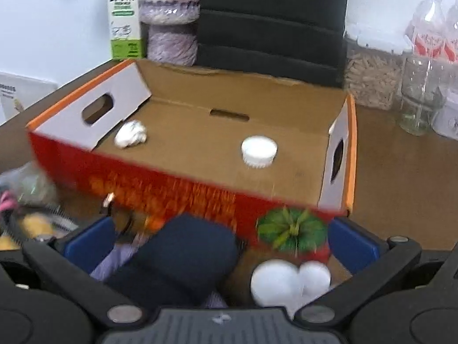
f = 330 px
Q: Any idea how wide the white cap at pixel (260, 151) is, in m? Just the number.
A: 0.042
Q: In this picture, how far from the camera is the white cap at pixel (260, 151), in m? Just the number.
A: 0.391
